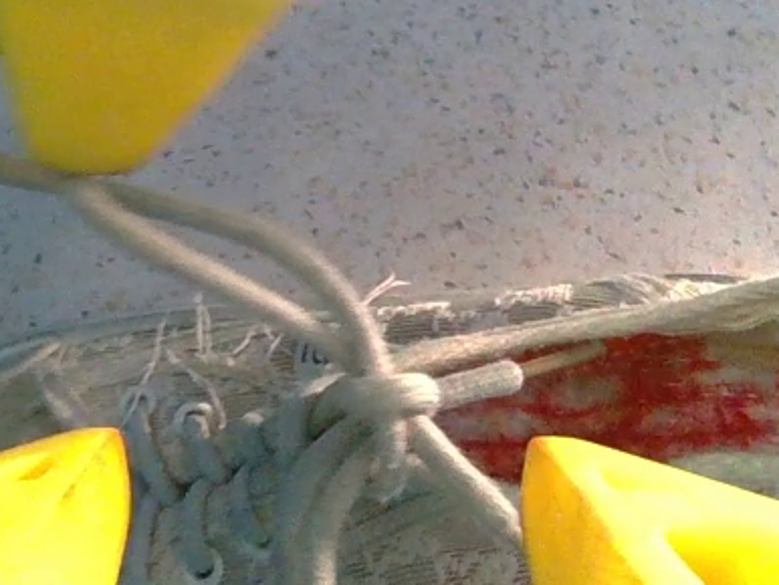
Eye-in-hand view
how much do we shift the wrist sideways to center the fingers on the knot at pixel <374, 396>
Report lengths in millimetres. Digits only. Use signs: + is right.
8
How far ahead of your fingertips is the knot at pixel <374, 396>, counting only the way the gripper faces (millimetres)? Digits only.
34
